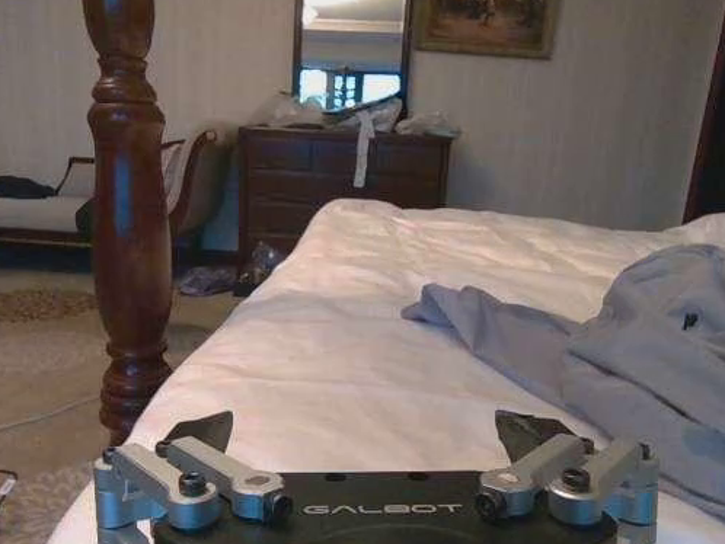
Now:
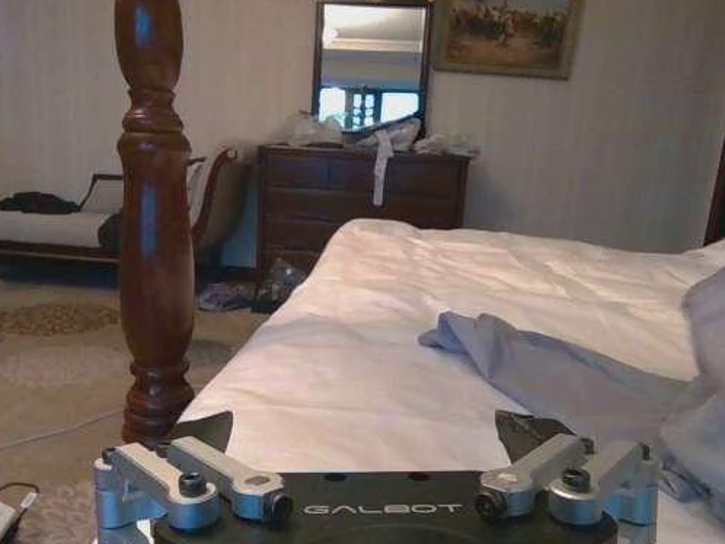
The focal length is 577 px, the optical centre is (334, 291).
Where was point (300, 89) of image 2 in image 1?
[280, 70]
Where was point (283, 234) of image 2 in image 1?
[264, 217]
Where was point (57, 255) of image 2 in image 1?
[34, 240]
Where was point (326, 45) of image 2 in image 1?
[306, 25]
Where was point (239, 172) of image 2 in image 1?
[219, 154]
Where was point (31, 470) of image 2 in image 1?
[9, 457]
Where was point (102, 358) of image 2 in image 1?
[81, 344]
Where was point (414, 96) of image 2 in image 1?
[395, 78]
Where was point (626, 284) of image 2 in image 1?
[609, 259]
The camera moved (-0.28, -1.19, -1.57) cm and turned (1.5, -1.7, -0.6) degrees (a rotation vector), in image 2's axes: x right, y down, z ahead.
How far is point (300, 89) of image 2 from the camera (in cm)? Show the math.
Match in image 1: (280, 70)
Lens distortion: small
With the camera's turn undone = (280, 70) rotated by (-1.5, 1.7, 0.6) degrees = (300, 87)
Parallax in y = 87 - 89 = -2 px, too small to triangulate
Depth by eye ≈ 357.4 cm
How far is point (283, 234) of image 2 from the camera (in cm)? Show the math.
Match in image 1: (264, 217)
Lens distortion: small
With the camera's turn undone = (264, 217) rotated by (-1.5, 1.7, 0.6) degrees = (282, 232)
Parallax in y = 232 - 234 = -2 px, too small to triangulate
Depth by eye ≈ 330.0 cm
